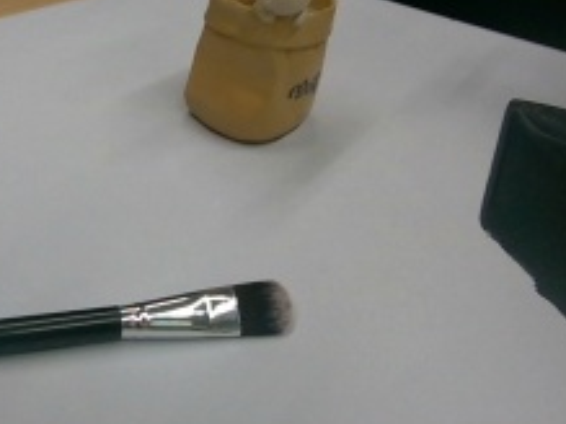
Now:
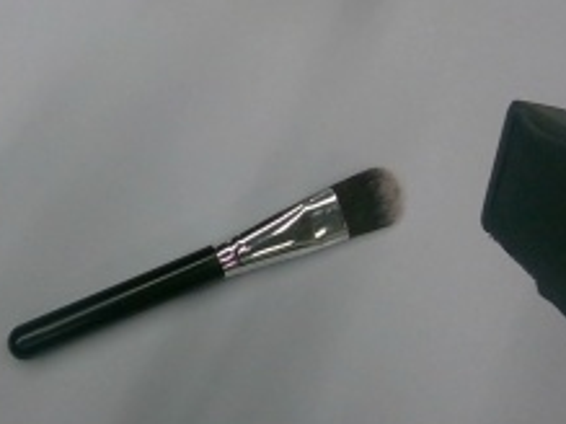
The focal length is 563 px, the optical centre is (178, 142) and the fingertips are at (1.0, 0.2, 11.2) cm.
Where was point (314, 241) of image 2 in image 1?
[208, 328]
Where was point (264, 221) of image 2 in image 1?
[168, 297]
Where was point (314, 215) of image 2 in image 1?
[211, 306]
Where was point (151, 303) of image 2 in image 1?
[47, 342]
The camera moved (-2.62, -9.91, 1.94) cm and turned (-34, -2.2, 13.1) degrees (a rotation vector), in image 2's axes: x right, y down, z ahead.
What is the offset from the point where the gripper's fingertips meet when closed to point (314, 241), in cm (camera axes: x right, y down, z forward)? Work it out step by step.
Match in image 1: (208, 328)
Lens distortion: small
Corrected for the turn = (208, 328) rotated by (34, 2.2, -13.1) degrees = (232, -28)
Shift in y = -28 - 241 = -269 px
Pixels from centre = -28 - 142 = -170 px
Depth = (focal length * move down - pixels from centre * move ahead) / shift = (563 * (-9.91) - (-170) * 1.94) / (-269) = (-5579.33 - (-329.8)) / (-269) = -5249.53 / (-269) = 19.5 cm
Right of the camera = (x - centre x) * depth / focal length = (314 - 178) * 19.5 / 563 = 4.7 cm
Down from the camera = (y - centre y) * depth / focal length = (241 - 142) * 19.5 / 563 = 3.4 cm
Offset = (right, down, depth) - fingertips = (4.7, 3.4, 19.5) - (1.0, 0.2, 11.2) = (3.7, 3.2, 8.3) cm
If I closed now, would that point be between the fingertips? no
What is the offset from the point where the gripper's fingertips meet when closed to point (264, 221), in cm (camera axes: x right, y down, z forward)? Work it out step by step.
Match in image 1: (168, 297)
Lens distortion: small
Corrected for the turn = (168, 297) rotated by (34, 2.2, -13.1) degrees = (186, -49)
Shift in y = -49 - 221 = -270 px
Pixels from centre = -49 - 142 = -191 px
Depth = (focal length * move down - pixels from centre * move ahead) / shift = (563 * (-9.91) - (-191) * 1.94) / (-270) = (-5579.33 - (-370.54)) / (-270) = -5208.79 / (-270) = 19.3 cm
Right of the camera = (x - centre x) * depth / focal length = (264 - 178) * 19.3 / 563 = 2.9 cm
Down from the camera = (y - centre y) * depth / focal length = (221 - 142) * 19.3 / 563 = 2.7 cm
Offset = (right, down, depth) - fingertips = (2.9, 2.7, 19.3) - (1.0, 0.2, 11.2) = (1.9, 2.5, 8.1) cm
If I closed now, would that point be between the fingertips? no
